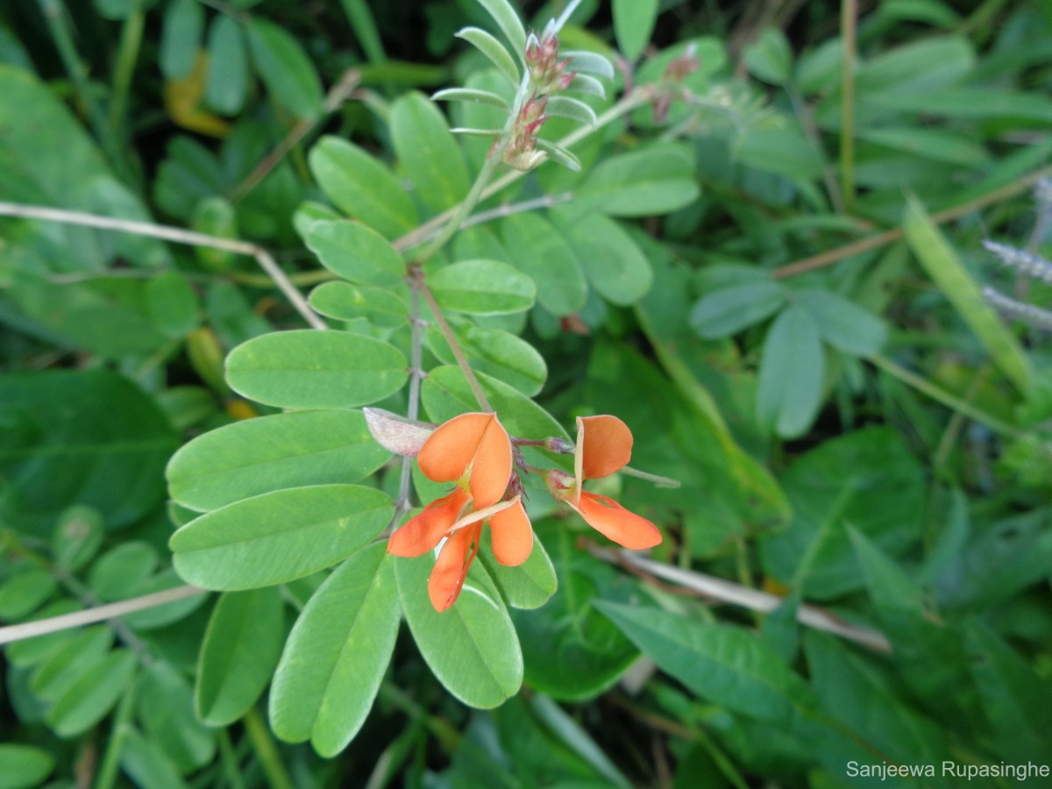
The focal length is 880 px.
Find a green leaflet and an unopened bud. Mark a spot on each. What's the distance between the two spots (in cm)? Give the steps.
Green leaflet: at (279, 536), depth ≈ 7.4 cm
Unopened bud: at (398, 431), depth ≈ 6.7 cm
Difference across the image ≈ 1.4 cm
Depth difference = 7.4 - 6.7 = 0.7 cm
Total distance = sqrt(difference across the image^2 + depth difference^2) = sqrt(1.4^2 + 0.7^2) = 1.6 cm
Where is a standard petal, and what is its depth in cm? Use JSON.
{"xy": [470, 456], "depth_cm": 6.5}
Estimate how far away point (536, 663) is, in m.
0.110
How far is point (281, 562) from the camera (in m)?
0.073
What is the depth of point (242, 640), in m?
0.091
